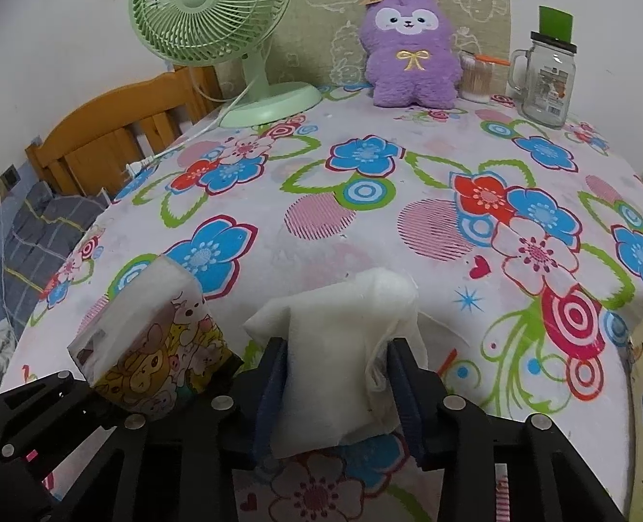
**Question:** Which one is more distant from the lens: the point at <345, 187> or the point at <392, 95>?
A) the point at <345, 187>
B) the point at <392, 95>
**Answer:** B) the point at <392, 95>

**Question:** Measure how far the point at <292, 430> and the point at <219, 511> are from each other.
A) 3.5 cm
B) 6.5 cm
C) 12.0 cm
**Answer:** B) 6.5 cm

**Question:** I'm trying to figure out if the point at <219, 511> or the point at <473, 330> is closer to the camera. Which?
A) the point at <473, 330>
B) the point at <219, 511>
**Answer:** B) the point at <219, 511>

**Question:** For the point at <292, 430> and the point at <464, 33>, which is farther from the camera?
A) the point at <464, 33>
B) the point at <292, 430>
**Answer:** A) the point at <464, 33>

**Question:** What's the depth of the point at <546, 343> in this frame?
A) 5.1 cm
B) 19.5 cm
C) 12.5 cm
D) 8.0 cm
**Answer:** C) 12.5 cm

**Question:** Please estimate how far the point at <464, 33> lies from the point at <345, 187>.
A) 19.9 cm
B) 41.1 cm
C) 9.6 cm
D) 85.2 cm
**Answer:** B) 41.1 cm

